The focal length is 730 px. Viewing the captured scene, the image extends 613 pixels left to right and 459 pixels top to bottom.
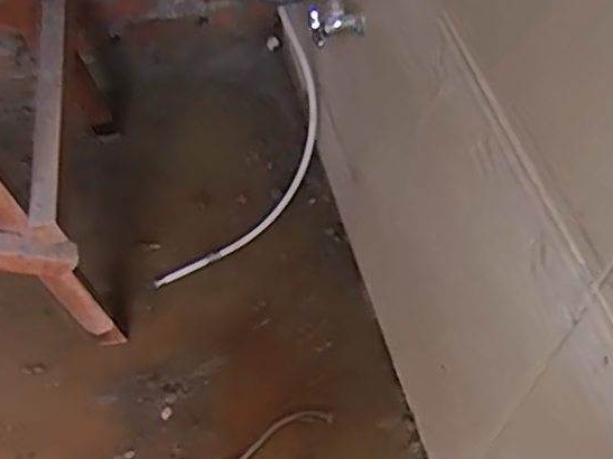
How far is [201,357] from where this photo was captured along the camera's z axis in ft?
4.628

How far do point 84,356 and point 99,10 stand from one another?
0.732m

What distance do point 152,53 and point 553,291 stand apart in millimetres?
1275

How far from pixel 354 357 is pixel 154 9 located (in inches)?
34.67

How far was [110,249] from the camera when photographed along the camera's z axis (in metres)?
1.484

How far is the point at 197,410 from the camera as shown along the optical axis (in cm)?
134.7

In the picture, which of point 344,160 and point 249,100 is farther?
point 249,100

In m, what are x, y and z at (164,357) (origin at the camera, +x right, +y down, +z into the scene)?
(-0.278, 0.250, 1.404)

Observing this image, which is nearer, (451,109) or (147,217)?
(451,109)

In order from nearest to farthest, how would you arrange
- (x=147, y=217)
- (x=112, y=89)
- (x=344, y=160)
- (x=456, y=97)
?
(x=456, y=97)
(x=344, y=160)
(x=147, y=217)
(x=112, y=89)

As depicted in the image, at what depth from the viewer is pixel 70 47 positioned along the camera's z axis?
1.262 metres

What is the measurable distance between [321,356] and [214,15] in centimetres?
83.8

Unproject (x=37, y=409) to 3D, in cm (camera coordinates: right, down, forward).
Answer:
(-50.1, 33.5, 133.6)

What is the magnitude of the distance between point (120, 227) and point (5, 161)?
1.169 feet

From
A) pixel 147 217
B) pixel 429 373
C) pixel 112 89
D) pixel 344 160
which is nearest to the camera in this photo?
pixel 429 373

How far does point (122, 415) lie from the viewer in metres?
1.333

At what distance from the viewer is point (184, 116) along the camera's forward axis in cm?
173.4

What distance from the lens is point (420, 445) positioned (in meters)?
1.316

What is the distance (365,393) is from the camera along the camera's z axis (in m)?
1.357

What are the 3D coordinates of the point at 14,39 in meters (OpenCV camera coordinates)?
(-0.619, -0.401, 1.523)

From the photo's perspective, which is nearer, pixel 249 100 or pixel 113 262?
pixel 113 262

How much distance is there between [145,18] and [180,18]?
8.6 cm

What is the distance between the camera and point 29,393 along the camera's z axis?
1.348 meters
